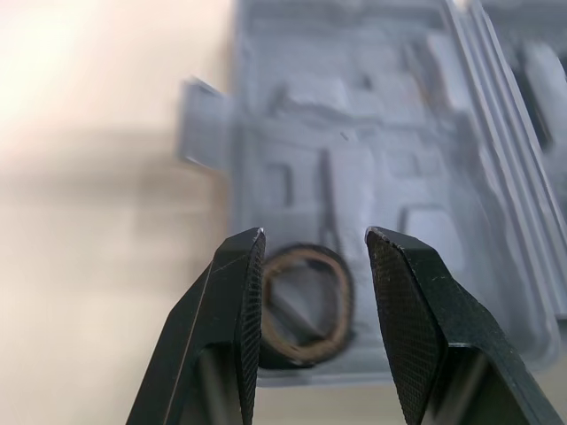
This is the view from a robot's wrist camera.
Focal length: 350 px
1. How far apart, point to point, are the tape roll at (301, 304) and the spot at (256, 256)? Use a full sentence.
The distance separating the tape roll at (301, 304) and the spot at (256, 256) is roughly 55 mm.
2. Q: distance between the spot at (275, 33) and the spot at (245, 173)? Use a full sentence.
The spot at (245, 173) lies at a distance from the spot at (275, 33) of about 95 mm.
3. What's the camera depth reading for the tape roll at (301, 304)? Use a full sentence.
The image puts the tape roll at (301, 304) at a depth of 131 mm.
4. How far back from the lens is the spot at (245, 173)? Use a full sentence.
Relative to the camera, the spot at (245, 173) sits at a depth of 151 mm.
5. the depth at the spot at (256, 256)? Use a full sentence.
The scene depth at the spot at (256, 256) is 84 mm.
